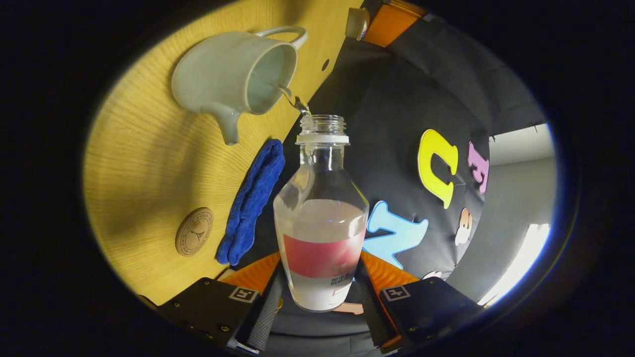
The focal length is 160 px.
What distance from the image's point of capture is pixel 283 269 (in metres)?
0.10

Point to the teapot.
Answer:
[233,75]

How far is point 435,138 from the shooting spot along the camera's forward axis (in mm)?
492

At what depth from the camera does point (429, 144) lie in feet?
1.59

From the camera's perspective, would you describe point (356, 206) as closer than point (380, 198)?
Yes

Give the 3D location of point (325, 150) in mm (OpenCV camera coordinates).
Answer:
(3, -20, 84)

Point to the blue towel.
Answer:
(252, 199)

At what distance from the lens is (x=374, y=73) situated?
1.532 ft

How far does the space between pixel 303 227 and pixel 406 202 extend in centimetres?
50.6

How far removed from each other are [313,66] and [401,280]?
0.54 meters

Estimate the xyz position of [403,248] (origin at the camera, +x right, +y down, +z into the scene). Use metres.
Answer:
(0.313, 0.281, 0.479)

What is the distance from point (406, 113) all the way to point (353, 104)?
0.725 ft

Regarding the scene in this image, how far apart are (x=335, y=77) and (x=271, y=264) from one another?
0.68 m

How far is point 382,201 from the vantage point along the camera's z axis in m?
0.46

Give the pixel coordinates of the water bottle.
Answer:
(321, 218)

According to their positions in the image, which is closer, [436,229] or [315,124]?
[315,124]

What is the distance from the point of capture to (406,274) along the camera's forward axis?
3.08 inches

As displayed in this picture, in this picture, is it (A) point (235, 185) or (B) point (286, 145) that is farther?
(B) point (286, 145)

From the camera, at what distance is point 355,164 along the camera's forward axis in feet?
1.52

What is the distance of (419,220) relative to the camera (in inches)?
19.08
